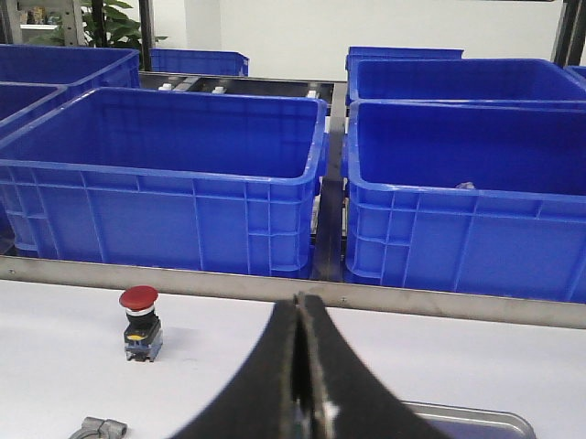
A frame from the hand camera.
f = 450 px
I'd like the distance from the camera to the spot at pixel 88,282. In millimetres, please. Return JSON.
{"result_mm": 629}
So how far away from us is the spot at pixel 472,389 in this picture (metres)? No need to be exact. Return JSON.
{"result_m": 0.47}
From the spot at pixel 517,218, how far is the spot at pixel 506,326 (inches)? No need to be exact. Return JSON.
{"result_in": 6}
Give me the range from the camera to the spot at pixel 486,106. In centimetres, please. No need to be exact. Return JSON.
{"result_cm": 74}
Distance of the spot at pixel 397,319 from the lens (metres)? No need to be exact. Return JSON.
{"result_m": 0.57}
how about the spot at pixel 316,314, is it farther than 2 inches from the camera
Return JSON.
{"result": true}
